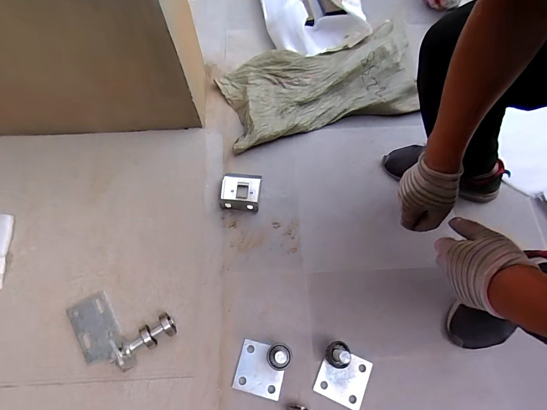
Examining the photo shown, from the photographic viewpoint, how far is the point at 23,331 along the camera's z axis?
0.689 metres

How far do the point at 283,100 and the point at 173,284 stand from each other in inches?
22.55

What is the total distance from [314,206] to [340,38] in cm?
53.4

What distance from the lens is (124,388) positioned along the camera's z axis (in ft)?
2.147

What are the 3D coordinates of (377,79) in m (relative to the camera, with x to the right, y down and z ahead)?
(0.287, -0.348, 0.913)

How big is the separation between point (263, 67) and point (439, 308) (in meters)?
0.766

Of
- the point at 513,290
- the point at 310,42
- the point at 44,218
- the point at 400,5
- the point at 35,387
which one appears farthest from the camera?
the point at 400,5

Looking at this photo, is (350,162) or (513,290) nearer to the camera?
(513,290)

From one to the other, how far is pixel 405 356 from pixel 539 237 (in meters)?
0.456

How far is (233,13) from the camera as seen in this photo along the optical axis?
1.106m

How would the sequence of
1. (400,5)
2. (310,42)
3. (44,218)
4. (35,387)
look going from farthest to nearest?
1. (400,5)
2. (310,42)
3. (44,218)
4. (35,387)

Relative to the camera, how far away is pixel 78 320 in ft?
2.262

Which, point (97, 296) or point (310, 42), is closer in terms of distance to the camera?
point (97, 296)

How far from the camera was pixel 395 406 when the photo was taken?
0.668 meters

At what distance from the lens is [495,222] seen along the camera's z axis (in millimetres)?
857

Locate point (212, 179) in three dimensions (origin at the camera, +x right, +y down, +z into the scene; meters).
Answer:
(-0.156, -0.065, 0.845)

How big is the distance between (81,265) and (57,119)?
359 millimetres

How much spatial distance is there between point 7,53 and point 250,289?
688mm

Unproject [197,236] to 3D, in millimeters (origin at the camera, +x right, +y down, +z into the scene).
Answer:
(-185, 77, 802)

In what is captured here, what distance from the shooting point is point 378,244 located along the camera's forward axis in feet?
2.620

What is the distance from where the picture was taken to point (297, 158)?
0.886 metres

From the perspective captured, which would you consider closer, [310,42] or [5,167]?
[5,167]

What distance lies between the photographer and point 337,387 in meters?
0.679
